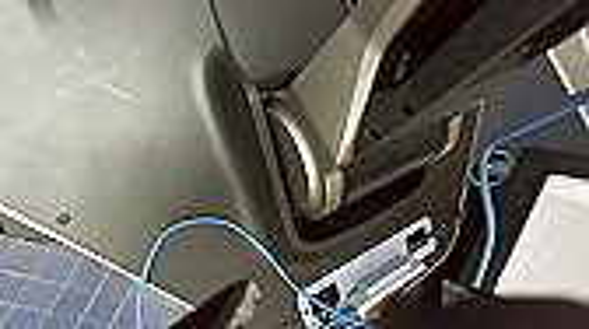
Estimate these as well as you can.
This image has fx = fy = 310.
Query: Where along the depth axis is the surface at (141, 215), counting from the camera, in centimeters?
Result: 28.1 cm.
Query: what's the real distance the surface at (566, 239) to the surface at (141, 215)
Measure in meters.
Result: 0.908 m.
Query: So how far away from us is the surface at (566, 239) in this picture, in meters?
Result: 0.729 m.
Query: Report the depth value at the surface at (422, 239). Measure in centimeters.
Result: 43.3 cm.
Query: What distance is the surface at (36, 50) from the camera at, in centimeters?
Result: 24.0 cm.
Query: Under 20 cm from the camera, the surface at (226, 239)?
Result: No.
